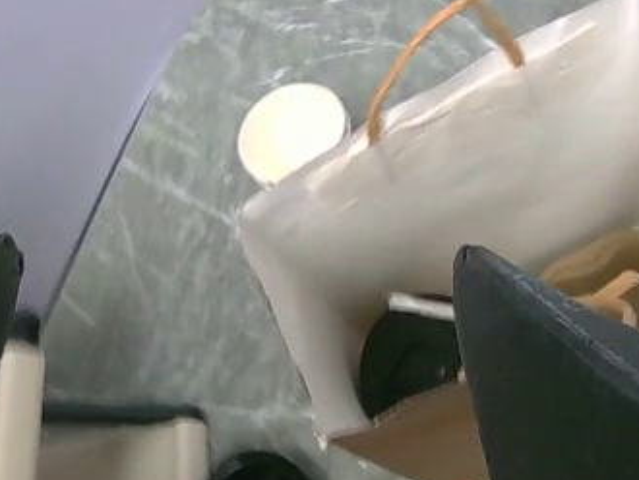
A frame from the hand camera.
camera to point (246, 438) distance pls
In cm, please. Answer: About 61.0 centimetres
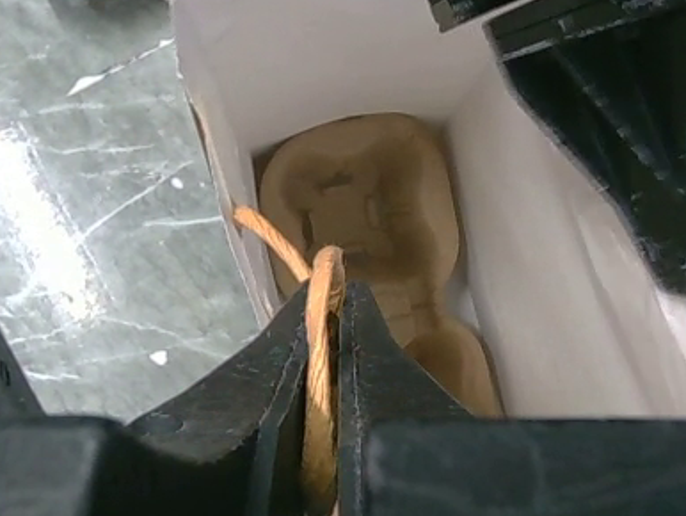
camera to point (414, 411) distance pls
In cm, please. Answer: About 8.2 centimetres
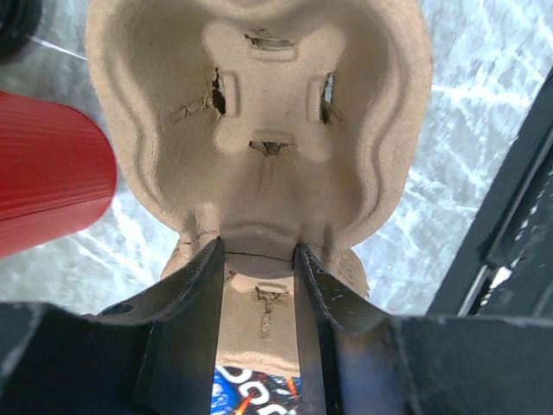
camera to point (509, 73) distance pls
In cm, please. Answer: About 25.8 centimetres
